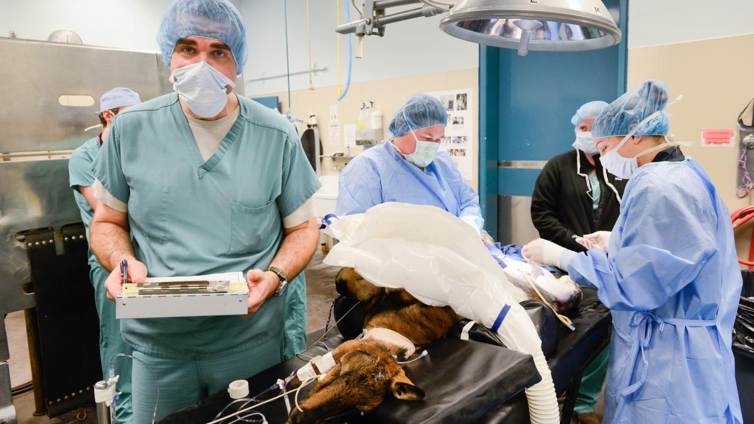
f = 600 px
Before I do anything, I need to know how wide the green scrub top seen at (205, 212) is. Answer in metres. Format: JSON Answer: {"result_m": 0.6}
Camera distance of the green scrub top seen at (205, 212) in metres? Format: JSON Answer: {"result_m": 1.4}
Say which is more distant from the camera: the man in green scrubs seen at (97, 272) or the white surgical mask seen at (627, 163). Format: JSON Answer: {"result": "man in green scrubs"}
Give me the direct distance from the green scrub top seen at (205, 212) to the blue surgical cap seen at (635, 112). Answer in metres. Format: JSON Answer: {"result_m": 1.3}
